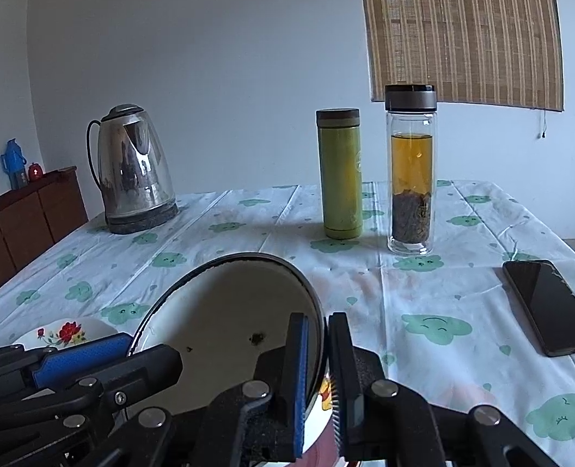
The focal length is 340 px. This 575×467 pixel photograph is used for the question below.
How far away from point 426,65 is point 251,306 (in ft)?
5.829

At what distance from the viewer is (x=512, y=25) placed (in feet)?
4.087

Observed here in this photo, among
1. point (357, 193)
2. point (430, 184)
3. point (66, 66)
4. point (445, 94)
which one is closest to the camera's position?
point (430, 184)

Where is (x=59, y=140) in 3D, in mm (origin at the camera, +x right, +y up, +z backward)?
(-1780, 718, -2085)

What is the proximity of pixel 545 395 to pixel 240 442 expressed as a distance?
25.7 centimetres

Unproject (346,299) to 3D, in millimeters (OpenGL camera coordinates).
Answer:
(62, -70, -346)

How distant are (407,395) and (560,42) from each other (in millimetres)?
2177

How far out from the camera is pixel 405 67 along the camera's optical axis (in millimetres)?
1525

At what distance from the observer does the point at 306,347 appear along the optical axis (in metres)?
0.099

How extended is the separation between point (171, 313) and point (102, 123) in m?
0.578

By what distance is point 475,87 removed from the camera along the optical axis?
1.464m

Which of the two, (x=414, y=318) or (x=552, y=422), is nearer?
(x=552, y=422)

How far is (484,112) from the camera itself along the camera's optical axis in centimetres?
149.3

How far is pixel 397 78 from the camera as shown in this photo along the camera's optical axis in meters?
1.560

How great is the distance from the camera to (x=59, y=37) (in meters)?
1.738

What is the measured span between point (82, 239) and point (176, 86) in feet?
4.751

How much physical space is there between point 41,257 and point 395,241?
67.0 centimetres

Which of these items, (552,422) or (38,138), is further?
(38,138)

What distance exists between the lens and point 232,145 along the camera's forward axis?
6.029ft

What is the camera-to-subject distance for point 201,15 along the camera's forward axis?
154.8 cm

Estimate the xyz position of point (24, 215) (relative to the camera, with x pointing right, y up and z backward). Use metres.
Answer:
(-1.732, 0.122, -1.695)

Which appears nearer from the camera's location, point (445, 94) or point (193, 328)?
point (193, 328)

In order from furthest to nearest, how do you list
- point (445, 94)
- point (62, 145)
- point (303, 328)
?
point (62, 145) > point (445, 94) > point (303, 328)
